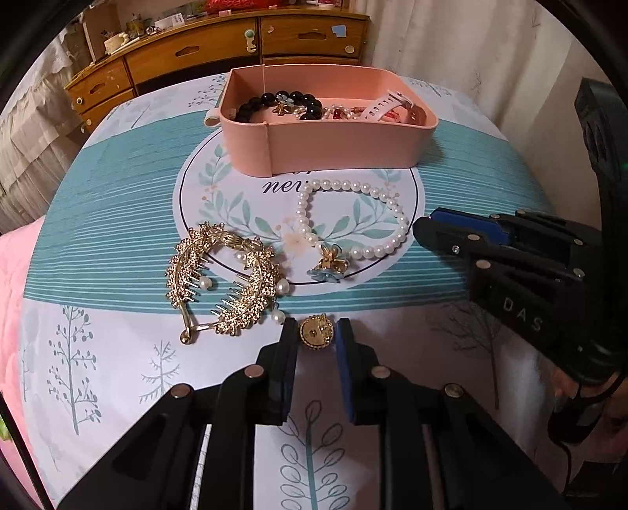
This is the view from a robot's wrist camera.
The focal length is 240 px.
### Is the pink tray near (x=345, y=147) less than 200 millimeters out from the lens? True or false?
True.

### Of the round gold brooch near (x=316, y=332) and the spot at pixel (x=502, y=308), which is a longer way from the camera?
round gold brooch near (x=316, y=332)

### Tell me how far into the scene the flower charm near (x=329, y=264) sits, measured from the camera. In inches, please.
5.2

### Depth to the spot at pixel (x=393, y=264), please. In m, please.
0.149

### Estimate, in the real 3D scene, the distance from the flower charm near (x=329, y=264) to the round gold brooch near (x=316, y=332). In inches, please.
1.5

